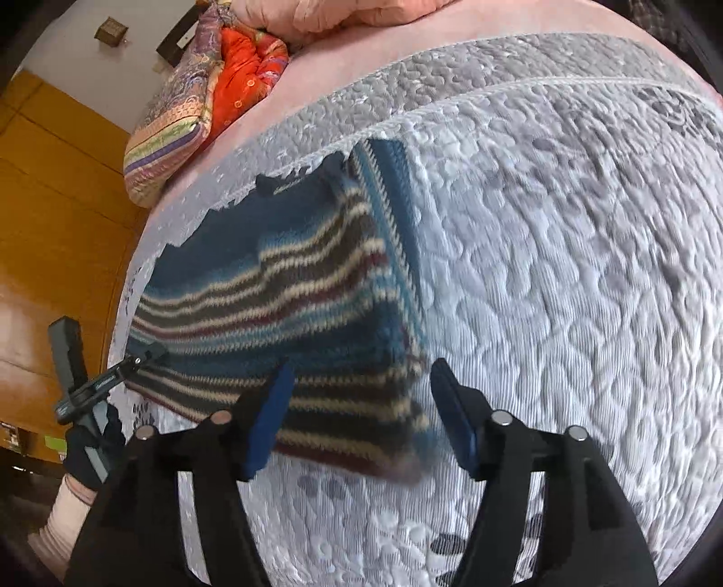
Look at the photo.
The spot at (369, 171) is it farther from camera than the quilt located at (565, 271)? Reply YES or NO. YES.
The spot at (467, 397) is it farther from camera than the spot at (495, 304)? Reply YES or NO. NO.
The spot at (379, 524) is it farther from camera than the spot at (389, 62)? Reply YES or NO. NO.
The spot at (231, 262) is it farther from camera than the spot at (352, 479)? Reply YES or NO. YES.
Please give distance of the quilt located at (565, 271) from the spot at (467, 397). [cm] A rough figure will do. Approx. 12 cm.
